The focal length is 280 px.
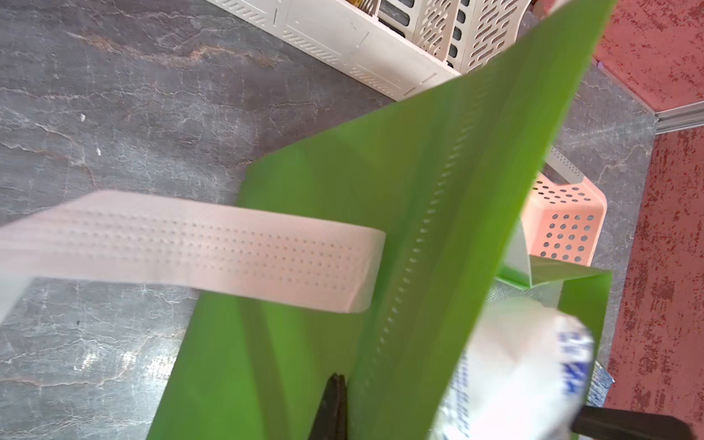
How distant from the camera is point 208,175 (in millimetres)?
286

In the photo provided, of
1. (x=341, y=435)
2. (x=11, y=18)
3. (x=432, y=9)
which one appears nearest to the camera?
(x=341, y=435)

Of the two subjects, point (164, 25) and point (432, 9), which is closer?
point (164, 25)

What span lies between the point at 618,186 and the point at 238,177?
68.2 cm

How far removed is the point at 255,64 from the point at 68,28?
0.15 m

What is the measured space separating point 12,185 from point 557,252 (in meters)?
0.63

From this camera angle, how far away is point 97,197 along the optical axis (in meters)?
0.09

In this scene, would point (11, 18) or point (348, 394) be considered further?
point (11, 18)

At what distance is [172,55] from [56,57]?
8.9 cm

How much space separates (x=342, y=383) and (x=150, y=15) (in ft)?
1.13

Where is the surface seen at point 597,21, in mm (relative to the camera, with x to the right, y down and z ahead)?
(54, -41, 65)

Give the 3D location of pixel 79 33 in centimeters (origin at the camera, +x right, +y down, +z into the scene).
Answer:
(-23.9, -15.3, 24.7)

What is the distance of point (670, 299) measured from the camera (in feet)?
1.85

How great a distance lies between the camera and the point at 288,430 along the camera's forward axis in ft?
0.38

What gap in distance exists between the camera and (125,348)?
26.1cm

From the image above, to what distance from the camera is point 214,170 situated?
0.29 metres

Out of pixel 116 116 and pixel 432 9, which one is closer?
pixel 116 116

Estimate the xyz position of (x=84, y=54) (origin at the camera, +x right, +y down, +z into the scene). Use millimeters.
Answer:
(-236, -136, 248)

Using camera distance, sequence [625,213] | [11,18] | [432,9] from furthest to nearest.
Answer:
[625,213]
[432,9]
[11,18]

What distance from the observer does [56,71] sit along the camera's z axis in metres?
0.24

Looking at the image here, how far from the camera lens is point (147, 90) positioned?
0.27 m

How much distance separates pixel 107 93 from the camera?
25.4 centimetres

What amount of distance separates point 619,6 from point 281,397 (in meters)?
0.67
